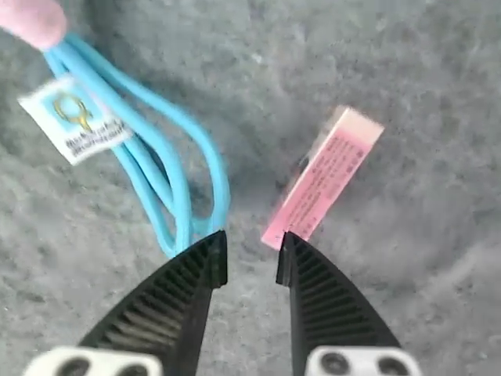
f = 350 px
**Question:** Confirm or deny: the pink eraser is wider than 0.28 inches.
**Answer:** yes

